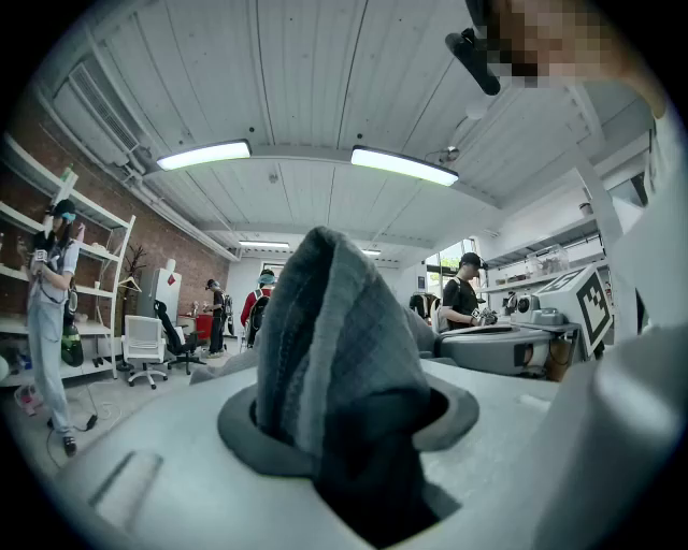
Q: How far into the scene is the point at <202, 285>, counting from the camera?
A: 131.3 in from the camera.
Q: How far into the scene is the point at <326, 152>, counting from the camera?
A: 59.8 in from the camera.
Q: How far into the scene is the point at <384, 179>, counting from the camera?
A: 79.4 in from the camera.
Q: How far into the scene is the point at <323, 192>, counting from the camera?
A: 92.3 in from the camera.
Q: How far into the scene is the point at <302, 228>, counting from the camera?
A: 132.2 in from the camera.
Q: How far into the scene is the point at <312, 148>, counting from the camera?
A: 59.2 in from the camera.
